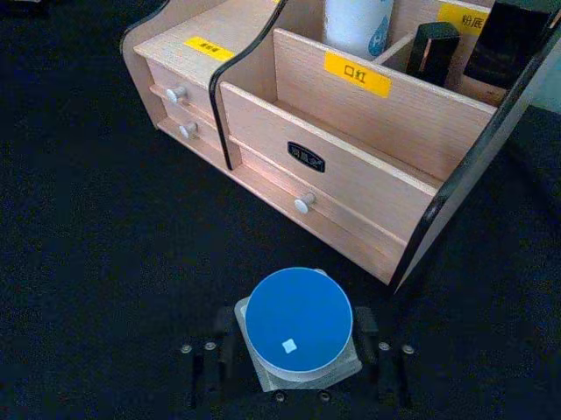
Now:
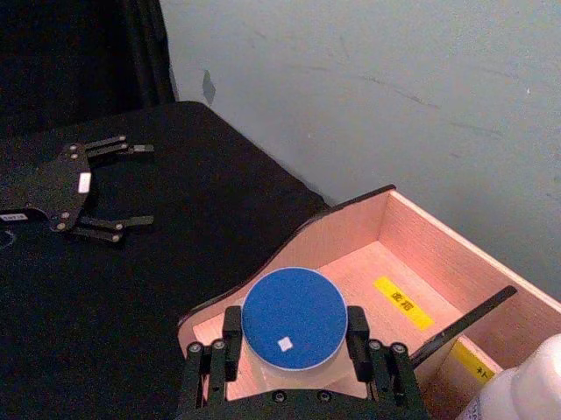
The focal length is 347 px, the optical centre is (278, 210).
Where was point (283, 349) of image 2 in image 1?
moved
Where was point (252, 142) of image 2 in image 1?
out of view
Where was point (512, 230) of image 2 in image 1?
out of view
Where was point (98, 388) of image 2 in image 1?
[72, 150]
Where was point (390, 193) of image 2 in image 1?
out of view
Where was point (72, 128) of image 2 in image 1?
out of view
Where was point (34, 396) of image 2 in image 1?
[18, 168]
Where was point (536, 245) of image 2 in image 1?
out of view
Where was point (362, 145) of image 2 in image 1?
out of view
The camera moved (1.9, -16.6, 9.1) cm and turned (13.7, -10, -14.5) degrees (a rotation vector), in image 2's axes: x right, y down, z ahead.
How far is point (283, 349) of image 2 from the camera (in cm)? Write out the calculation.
In image 1: it moved, so can't triangulate
Depth ≈ 14.5 cm
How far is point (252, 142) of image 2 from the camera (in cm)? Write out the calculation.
In image 1: out of view, so can't triangulate
Depth ≈ 63.5 cm
